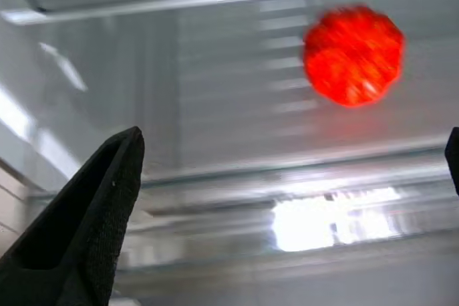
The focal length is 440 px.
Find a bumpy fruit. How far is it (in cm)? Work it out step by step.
Position in the image: (353, 54)
Endpoints: (302, 56), (403, 56)
Size in pixels = 403 - 302 = 101 px
Actual size ≈ 8.4 cm
Distance = focal length × actual size / size in pixels = 440 × 8.4 / 101 = 36.6 cm
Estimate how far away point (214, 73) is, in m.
0.389
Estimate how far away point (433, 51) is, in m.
0.398
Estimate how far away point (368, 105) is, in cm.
39.0
